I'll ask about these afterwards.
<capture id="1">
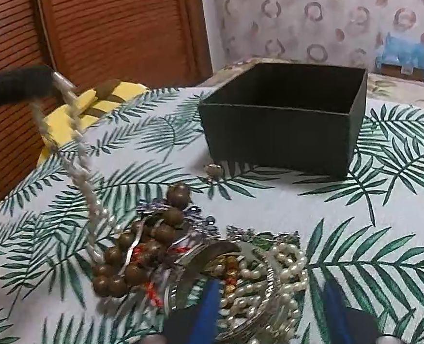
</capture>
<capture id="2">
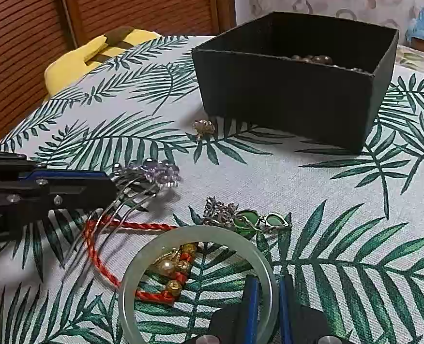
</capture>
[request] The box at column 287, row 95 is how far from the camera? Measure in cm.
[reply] 18.2 cm
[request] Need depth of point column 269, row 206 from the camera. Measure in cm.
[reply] 15.9 cm
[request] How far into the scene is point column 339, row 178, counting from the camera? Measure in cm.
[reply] 16.4 cm
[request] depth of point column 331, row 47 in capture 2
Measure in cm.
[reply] 25.2 cm
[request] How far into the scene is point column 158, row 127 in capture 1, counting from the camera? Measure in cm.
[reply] 37.8 cm
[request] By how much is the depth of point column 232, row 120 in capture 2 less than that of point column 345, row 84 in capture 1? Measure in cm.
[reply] 5.8 cm
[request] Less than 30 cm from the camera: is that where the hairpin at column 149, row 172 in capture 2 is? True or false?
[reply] true
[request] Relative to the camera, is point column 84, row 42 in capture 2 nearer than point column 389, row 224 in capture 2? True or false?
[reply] false
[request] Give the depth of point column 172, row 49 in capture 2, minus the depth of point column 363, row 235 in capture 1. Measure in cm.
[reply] 23.1 cm
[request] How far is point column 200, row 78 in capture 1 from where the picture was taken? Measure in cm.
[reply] 151.1 cm
